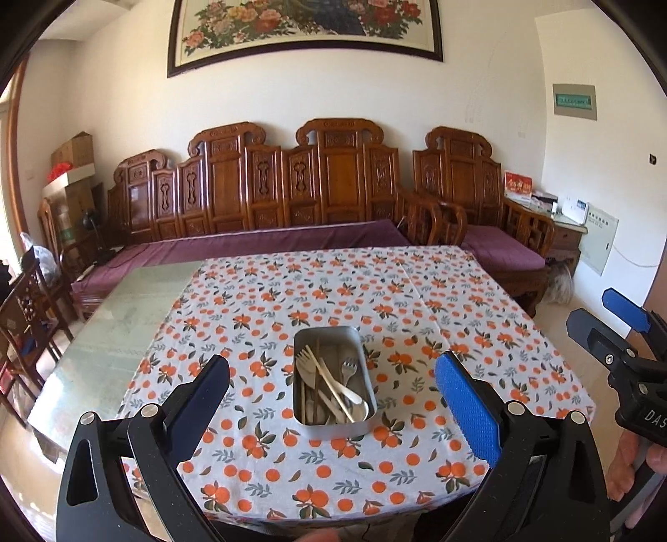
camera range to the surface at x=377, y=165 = 140.2 cm.
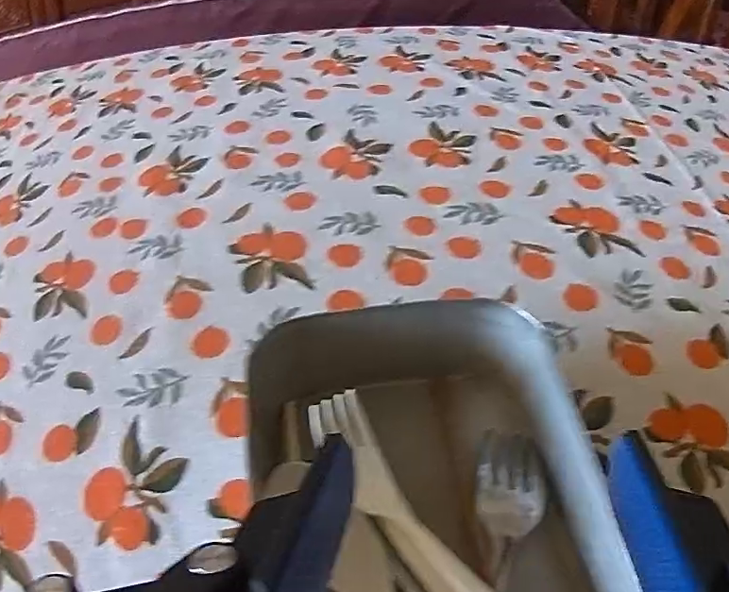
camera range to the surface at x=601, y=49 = 57.8 cm.
